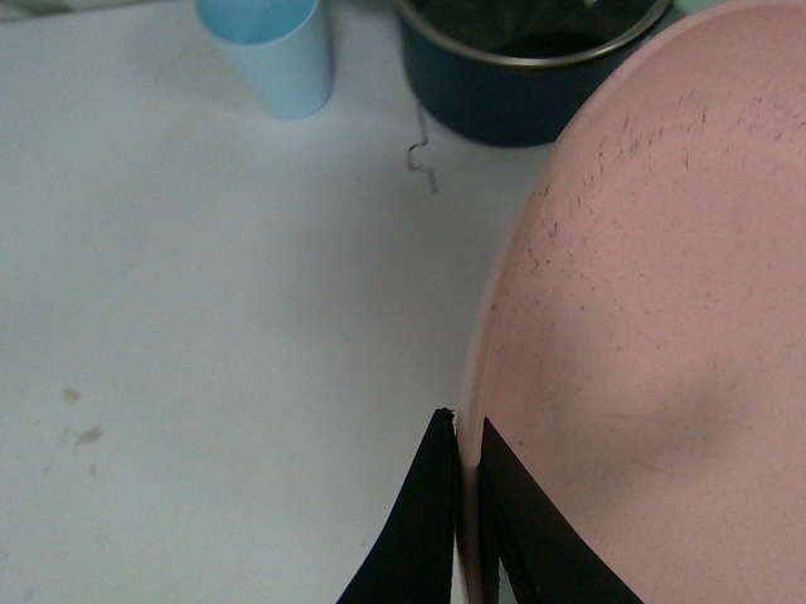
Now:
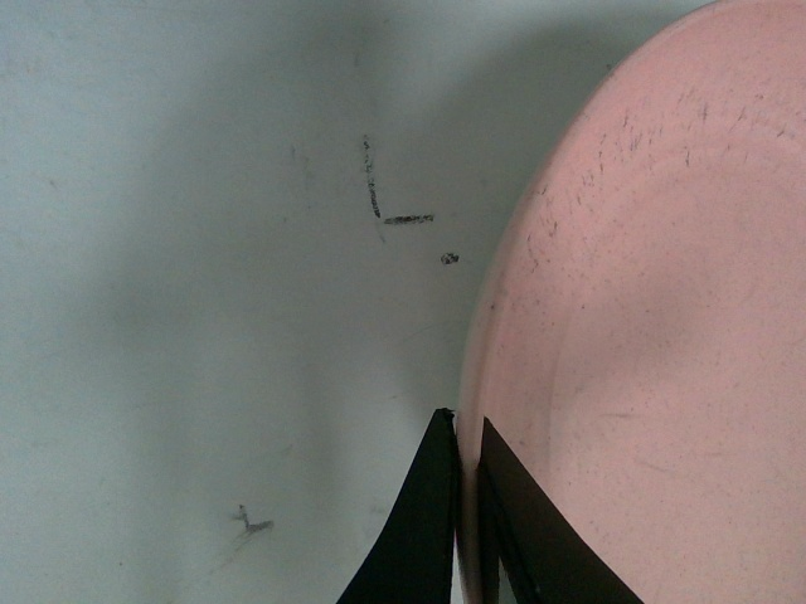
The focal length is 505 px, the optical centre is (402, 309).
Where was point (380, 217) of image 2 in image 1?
hidden
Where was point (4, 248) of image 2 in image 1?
hidden
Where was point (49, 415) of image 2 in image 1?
hidden
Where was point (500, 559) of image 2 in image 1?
on the gripper
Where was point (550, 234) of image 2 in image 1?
moved
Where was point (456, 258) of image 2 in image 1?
hidden
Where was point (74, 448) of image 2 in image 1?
hidden
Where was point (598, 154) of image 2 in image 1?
moved
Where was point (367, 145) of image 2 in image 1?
hidden
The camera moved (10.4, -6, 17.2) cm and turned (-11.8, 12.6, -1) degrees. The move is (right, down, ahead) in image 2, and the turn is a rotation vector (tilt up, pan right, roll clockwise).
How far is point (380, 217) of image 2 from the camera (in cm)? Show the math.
In image 1: hidden, so can't triangulate
Depth ≈ 16.5 cm
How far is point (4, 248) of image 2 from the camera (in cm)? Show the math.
In image 1: hidden, so can't triangulate
Depth ≈ 14.6 cm
